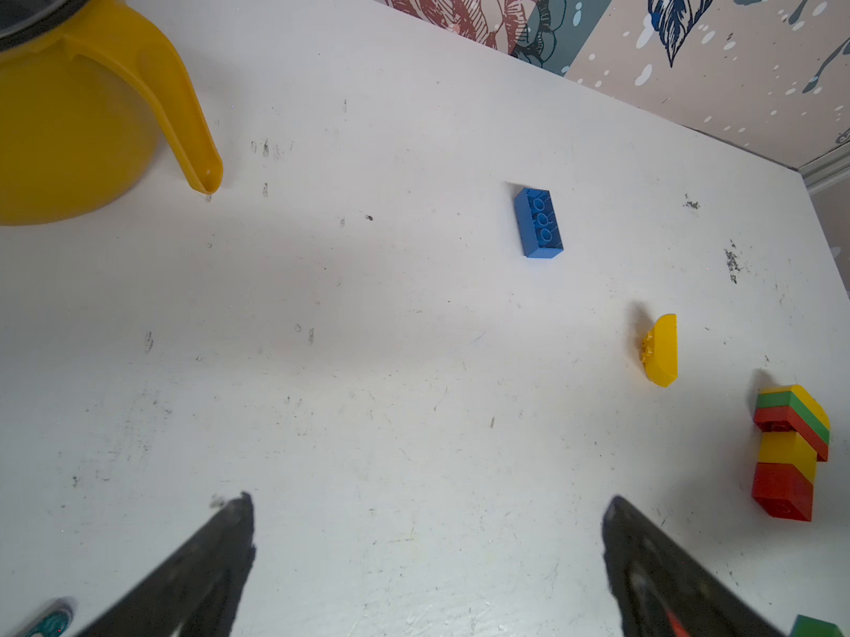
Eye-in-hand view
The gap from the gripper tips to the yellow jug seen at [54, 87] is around 23 cm.
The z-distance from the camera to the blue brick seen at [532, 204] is 36 cm.
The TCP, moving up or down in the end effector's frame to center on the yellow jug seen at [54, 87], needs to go 10 cm up.
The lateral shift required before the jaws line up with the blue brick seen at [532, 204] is 11 cm to the right.
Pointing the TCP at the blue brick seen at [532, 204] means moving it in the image up.
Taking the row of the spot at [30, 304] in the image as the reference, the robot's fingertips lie below it.
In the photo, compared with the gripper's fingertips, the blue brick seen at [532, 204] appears higher.
